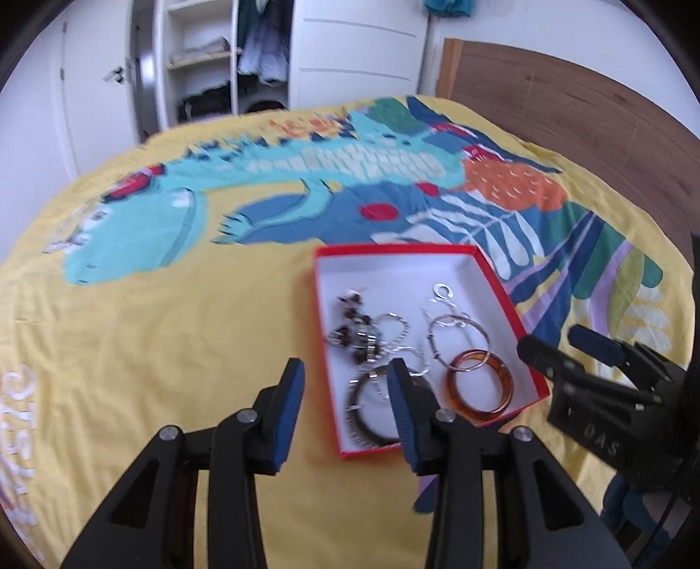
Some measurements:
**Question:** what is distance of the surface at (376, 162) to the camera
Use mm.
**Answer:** The camera is 536 mm from the surface at (376, 162).

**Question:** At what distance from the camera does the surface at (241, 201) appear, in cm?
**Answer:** 40.2 cm, roughly.

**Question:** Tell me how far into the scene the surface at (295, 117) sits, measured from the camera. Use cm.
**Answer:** Approximately 81.0 cm.

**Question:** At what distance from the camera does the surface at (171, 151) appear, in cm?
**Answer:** Looks like 59.2 cm.

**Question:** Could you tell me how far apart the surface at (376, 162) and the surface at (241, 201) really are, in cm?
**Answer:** I get 30.6 cm.

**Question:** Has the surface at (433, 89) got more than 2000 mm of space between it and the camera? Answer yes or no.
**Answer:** No

